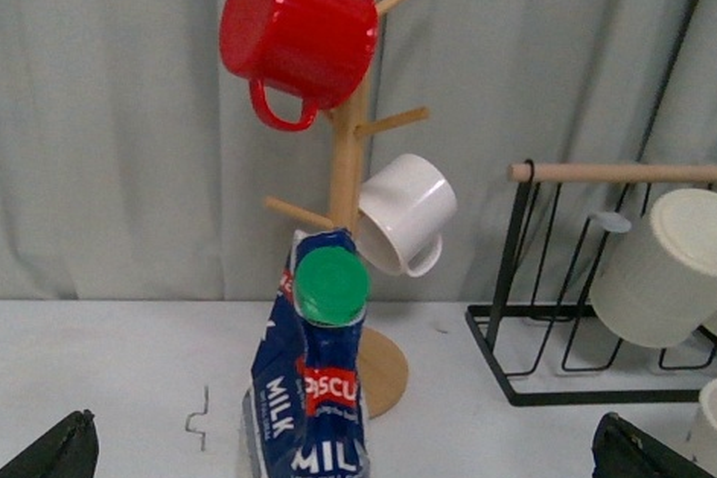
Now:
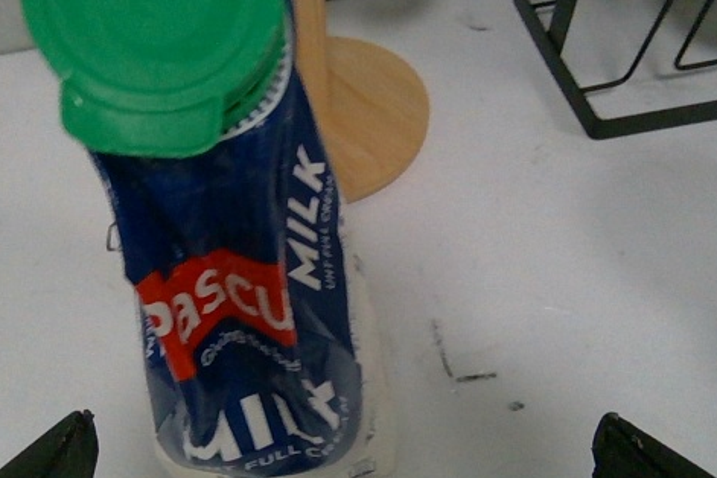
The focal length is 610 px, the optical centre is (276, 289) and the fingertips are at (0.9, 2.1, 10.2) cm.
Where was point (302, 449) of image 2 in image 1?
[344, 477]
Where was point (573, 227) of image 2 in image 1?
[498, 456]
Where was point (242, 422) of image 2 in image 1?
[321, 453]
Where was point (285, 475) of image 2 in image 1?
out of view
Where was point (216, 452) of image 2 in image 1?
[309, 465]
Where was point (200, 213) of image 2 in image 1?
[329, 350]
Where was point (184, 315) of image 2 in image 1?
[315, 390]
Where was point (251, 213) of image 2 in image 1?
[347, 353]
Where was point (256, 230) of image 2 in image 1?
[347, 359]
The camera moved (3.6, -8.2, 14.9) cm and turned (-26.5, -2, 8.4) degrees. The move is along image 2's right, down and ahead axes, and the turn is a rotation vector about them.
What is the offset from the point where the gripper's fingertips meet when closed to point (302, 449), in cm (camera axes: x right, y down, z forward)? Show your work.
Match in image 1: (344, 477)
Lens distortion: small
Without the rotation = (344, 477) rotated by (26.5, 2, -8.4) degrees = (369, 176)
Parallax in y = 176 - 449 = -273 px
Pixels from centre = 176 - 289 = -113 px
Depth = (focal length × move down - pixels from centre × move ahead) / parallax = (610 × (-8.2) - (-113) × 14.9) / (-273) = (-5002 - (-1683.7)) / (-273) = -3318.3 / (-273) = 12.2 cm
Right of the camera = (x - centre x) × depth / focal length = (302 - 276) × 12.2 / 610 = 0.5 cm
Down from the camera = (y - centre y) × depth / focal length = (449 - 289) × 12.2 / 610 = 3.2 cm
From the fingertips = (right, down, depth) - fingertips = (0.5, 3.2, 12.2) - (0.9, 2.1, 10.2) = (-0.4, 1.1, 2.0) cm
Between the fingers? no
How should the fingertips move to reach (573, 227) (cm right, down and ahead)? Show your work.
Match in image 1: (498, 456)
Lens distortion: small
Without the rotation = (498, 456) rotated by (26.5, 2, -8.4) degrees = (523, 133)
Parallax in y = 133 - 227 = -94 px
Pixels from centre = 133 - 289 = -156 px
Depth = (focal length × move down - pixels from centre × move ahead) / parallax = (610 × (-8.2) - (-156) × 14.9) / (-94) = (-5002 - (-2324.4)) / (-94) = -2677.6 / (-94) = 28.5 cm
Right of the camera = (x - centre x) × depth / focal length = (573 - 276) × 28.5 / 610 = 13.9 cm
Down from the camera = (y - centre y) × depth / focal length = (227 - 289) × 28.5 / 610 = -2.9 cm
From the fingertips = (right, down, depth) - fingertips = (13.9, -2.9, 28.5) - (0.9, 2.1, 10.2) = (13.0, -5.0, 18.3) cm
Between the fingers? no
